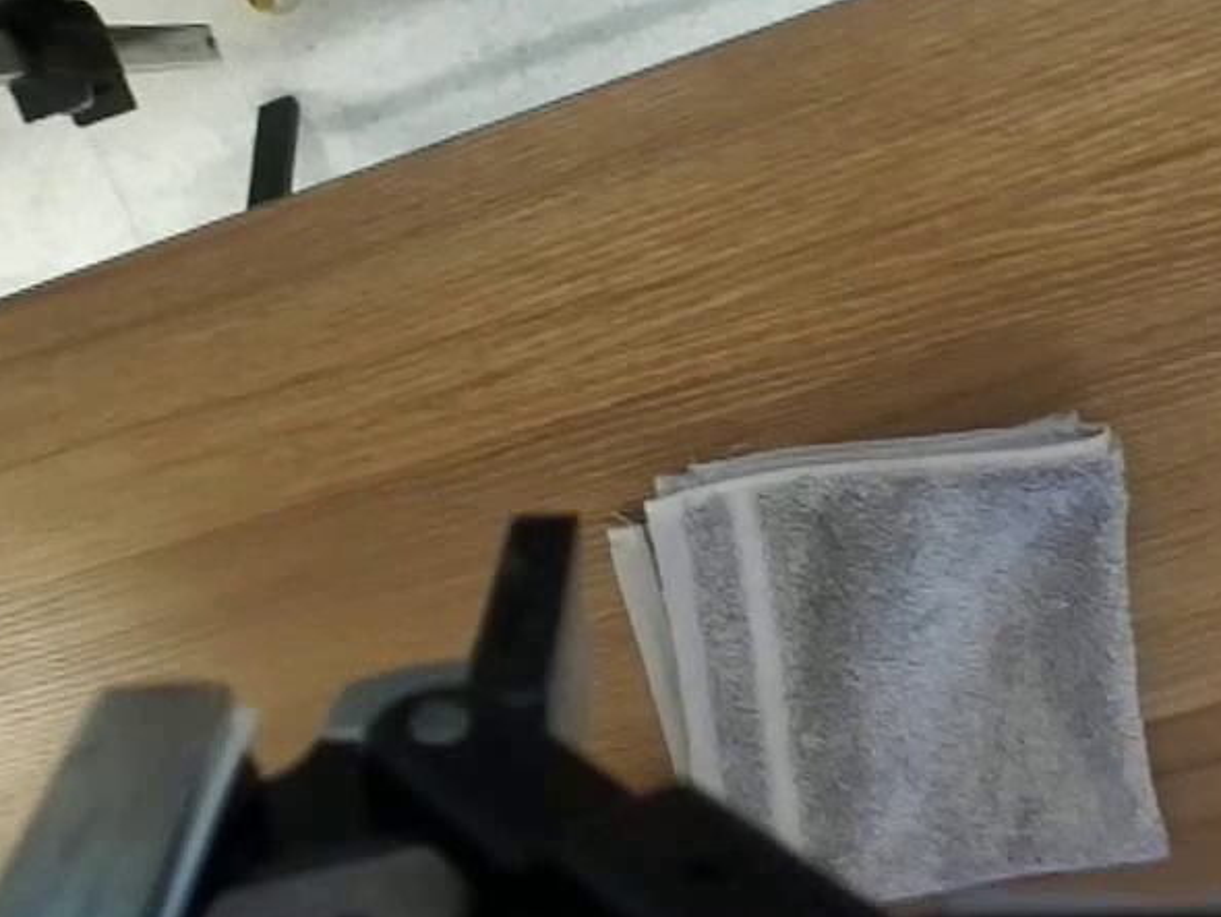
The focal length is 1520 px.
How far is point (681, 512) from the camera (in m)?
0.54
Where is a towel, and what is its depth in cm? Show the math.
Position in the image: (953, 665)
Endpoints: (654, 698), (1135, 641)
Apparent size = sqrt((1135 - 654)^2 + (698 - 641)^2) = 484 px
Actual size ≈ 17.8 cm
Distance = focal length * actual size / apparent size = 1520 * 17.8 / 484 = 55.9 cm
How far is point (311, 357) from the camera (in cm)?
54.7
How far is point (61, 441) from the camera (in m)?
0.56
